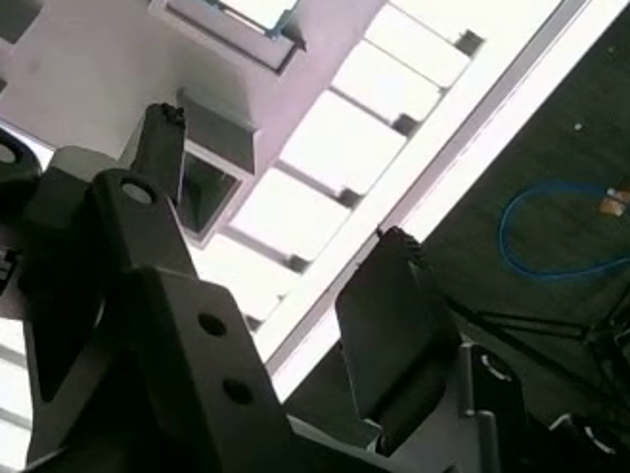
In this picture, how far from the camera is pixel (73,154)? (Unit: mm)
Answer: 123 millimetres
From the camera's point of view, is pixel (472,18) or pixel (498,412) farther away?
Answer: Pixel (472,18)
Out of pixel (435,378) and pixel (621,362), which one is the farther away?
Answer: Pixel (621,362)
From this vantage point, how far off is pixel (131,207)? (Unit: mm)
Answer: 108 millimetres
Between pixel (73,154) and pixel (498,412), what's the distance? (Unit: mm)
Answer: 77 millimetres
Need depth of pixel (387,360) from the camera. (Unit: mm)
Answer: 137 millimetres
